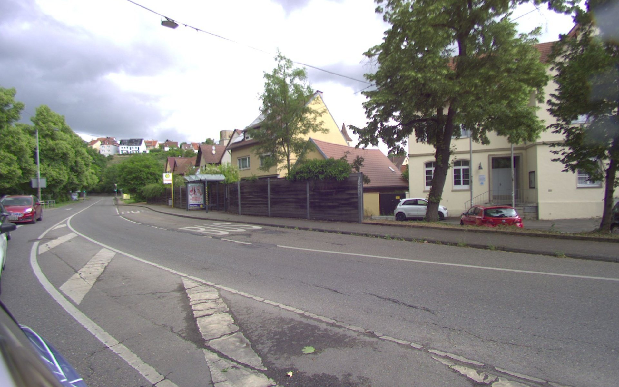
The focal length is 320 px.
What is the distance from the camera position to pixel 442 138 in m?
14.0

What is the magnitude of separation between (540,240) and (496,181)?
17255 mm

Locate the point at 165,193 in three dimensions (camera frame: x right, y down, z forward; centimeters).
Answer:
(-1649, 9, 3803)

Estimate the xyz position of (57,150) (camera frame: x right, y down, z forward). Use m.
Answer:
(-37.04, -6.15, 48.25)

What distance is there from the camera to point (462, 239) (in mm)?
8884

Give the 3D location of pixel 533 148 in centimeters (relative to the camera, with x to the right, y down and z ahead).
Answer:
(1464, -276, 2062)

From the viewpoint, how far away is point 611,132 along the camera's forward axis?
26.9ft

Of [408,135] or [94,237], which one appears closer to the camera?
[94,237]

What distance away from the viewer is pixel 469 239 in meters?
8.64

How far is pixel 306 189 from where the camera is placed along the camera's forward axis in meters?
15.5

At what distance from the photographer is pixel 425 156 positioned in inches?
960

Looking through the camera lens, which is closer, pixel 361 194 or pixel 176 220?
pixel 361 194

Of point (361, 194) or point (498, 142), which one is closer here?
point (361, 194)

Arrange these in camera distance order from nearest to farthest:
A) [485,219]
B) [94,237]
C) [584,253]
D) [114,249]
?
1. [584,253]
2. [114,249]
3. [94,237]
4. [485,219]

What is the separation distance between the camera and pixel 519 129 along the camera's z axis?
44.5 feet

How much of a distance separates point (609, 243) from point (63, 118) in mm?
74344

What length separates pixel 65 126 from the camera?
194ft

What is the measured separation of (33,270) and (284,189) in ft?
36.5

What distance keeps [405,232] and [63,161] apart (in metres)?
58.8

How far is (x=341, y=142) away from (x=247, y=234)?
30.1 metres

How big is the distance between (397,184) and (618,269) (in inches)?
1092

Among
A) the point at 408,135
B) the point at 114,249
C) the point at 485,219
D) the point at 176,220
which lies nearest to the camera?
the point at 114,249

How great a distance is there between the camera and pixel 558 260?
661 centimetres
